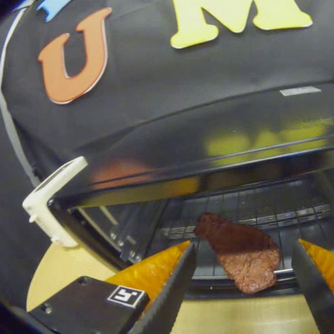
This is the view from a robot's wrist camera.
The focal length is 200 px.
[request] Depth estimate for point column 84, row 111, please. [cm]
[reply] 55.2 centimeters
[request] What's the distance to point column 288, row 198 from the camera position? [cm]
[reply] 24.2 centimeters
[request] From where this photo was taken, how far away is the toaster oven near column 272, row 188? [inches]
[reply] 11.0 inches
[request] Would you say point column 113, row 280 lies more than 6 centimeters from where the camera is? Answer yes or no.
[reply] yes
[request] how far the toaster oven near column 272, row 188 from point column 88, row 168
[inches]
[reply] 10.3 inches
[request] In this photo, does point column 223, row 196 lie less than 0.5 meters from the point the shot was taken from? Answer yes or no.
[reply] yes
